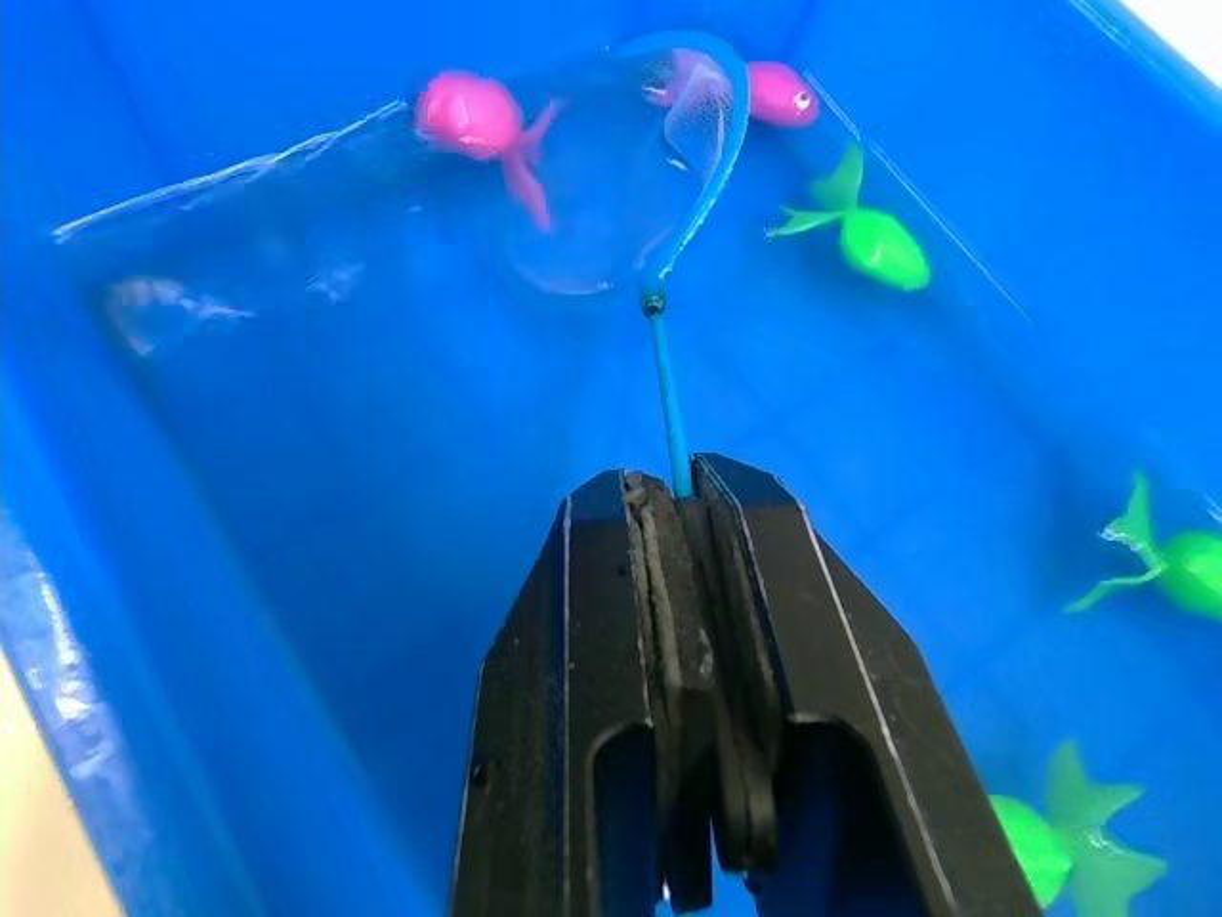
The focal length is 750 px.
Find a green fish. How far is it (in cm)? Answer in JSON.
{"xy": [881, 249], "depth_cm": 18.4}
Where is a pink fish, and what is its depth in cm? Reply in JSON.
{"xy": [783, 96], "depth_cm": 19.1}
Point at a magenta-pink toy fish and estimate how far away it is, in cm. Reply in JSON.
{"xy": [468, 113], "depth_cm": 16.7}
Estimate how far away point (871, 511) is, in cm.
16.7
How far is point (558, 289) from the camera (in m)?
0.17
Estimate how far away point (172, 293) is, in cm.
15.7
